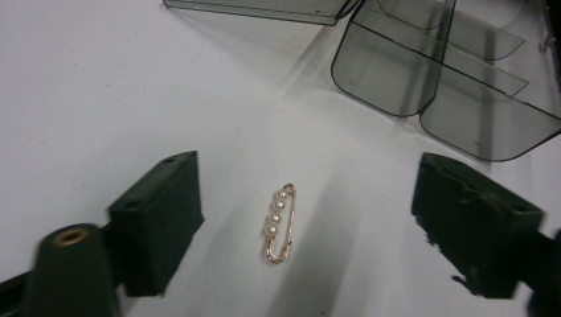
Q1. Looking at this photo, what's the depth of the box located at 449,85 in centimeters? Use a full sentence.
A1. The photo places the box located at 449,85 at a depth of 15.1 centimeters.

Q2. Which sits closer to the camera, the point at 121,70 or the pearl safety pin located at 281,222, in this frame? Use a full sentence.
A2. Out of the point at 121,70 and the pearl safety pin located at 281,222, closest to the camera is the pearl safety pin located at 281,222.

Q3. distance the box located at 449,85 and the pearl safety pin located at 281,222
Answer in centimeters. Use a full sentence.
A3. In the real scene, the box located at 449,85 and the pearl safety pin located at 281,222 are separated by 11.3 centimeters, point to point.

Q4. The point at 154,140 is less than 30 centimeters from camera, true? (Y/N)
A4. Y.

